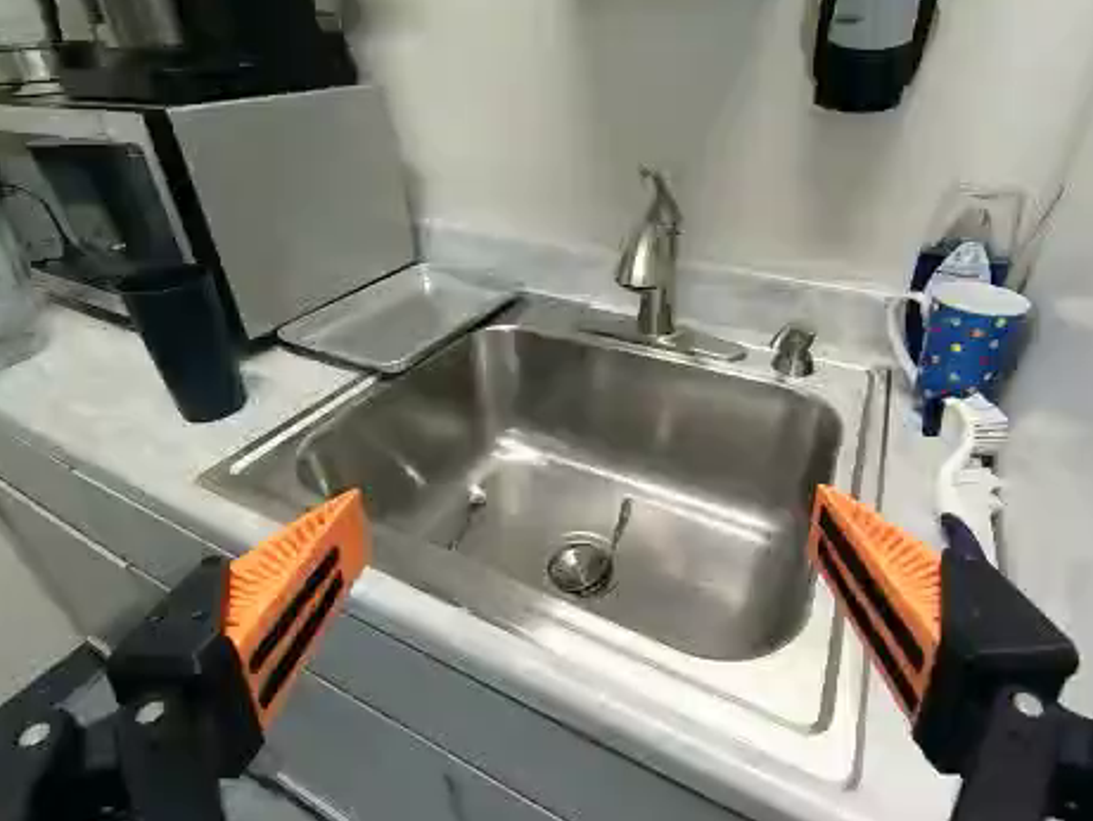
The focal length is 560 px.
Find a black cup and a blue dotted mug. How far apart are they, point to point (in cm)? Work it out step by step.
Black cup: pixel (174, 304), depth ≈ 55.8 cm
Blue dotted mug: pixel (975, 321), depth ≈ 54.8 cm
Offset in the image plane ≈ 79.7 cm
Depth offset = 55.8 - 54.8 = 1.0 cm
Straight-line distance = √(offset in the image plane² + depth offset²) = √(79.7² + 1.0²) = 79.7 cm
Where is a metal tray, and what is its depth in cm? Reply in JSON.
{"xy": [401, 316], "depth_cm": 86.9}
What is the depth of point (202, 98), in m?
0.65
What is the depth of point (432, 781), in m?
0.58
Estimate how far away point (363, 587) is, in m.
0.45
